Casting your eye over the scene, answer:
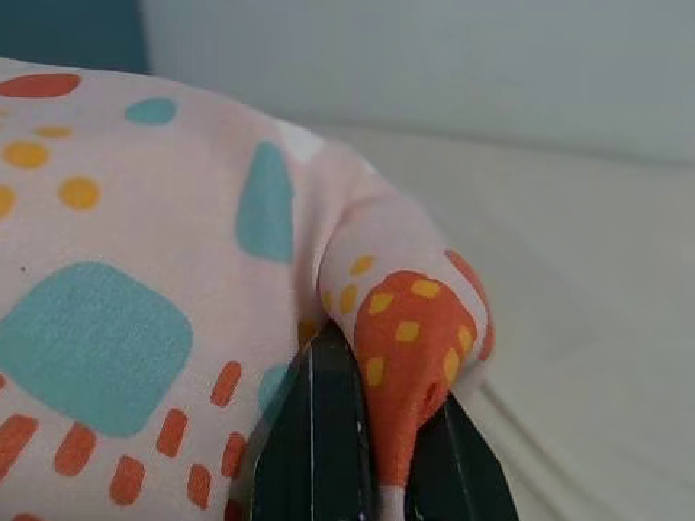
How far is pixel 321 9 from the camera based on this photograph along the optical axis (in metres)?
0.83

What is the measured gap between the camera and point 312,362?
84 millimetres

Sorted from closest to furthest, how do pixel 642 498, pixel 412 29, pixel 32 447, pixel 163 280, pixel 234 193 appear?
pixel 32 447 → pixel 163 280 → pixel 234 193 → pixel 642 498 → pixel 412 29

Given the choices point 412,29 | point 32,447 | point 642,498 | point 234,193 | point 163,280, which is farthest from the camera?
point 412,29

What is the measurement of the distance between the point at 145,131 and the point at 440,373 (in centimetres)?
6.9

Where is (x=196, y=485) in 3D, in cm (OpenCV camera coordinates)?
(-1.9, 2.9, 7.4)

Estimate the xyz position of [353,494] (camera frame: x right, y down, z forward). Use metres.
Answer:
(0.001, 0.026, 0.066)

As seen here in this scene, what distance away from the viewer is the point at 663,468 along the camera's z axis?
438mm

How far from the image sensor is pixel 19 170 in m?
0.09

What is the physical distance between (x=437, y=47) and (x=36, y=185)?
0.83 metres

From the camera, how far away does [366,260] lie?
0.330ft

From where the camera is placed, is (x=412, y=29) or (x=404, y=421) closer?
(x=404, y=421)

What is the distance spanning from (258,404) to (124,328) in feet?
0.07

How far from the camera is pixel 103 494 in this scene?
67 mm

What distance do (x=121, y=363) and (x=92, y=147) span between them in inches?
1.59

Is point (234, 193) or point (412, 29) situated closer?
point (234, 193)

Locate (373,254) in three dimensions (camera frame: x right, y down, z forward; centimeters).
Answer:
(0.4, -0.1, 10.2)

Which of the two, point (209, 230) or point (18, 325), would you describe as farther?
point (209, 230)

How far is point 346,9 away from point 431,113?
196 millimetres

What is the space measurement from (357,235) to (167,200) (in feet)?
0.12

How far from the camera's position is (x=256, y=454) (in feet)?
0.27

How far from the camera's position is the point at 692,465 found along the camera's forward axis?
0.44 m

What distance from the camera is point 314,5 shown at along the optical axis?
0.83 metres
